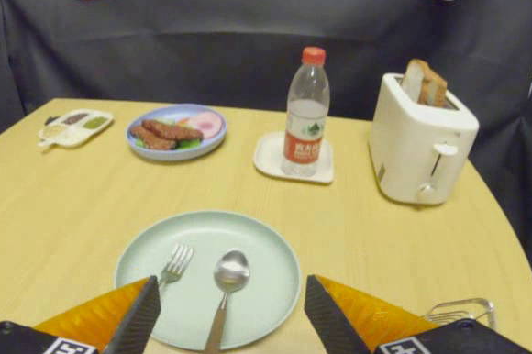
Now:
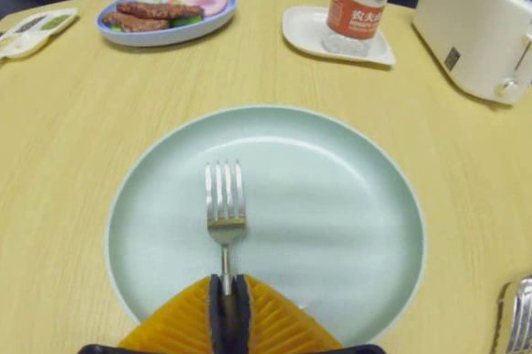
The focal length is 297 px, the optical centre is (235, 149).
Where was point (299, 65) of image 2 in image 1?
[259, 183]
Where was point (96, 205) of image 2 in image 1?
[111, 258]
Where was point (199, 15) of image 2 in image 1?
[198, 138]
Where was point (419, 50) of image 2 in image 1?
[364, 164]
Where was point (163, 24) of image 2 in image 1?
[172, 144]
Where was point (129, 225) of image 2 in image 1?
[127, 269]
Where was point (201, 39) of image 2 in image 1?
[196, 159]
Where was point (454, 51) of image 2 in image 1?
[382, 166]
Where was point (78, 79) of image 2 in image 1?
[109, 177]
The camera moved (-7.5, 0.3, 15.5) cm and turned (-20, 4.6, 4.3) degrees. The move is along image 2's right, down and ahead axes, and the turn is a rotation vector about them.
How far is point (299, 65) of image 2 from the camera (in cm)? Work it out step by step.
Match in image 1: (259, 183)
Lens distortion: too large to triangulate
Depth by eye ~ 32.4 cm
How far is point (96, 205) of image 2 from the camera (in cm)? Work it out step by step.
Match in image 1: (111, 258)
Lens distortion: too large to triangulate
Depth by eye ~ 20.8 cm
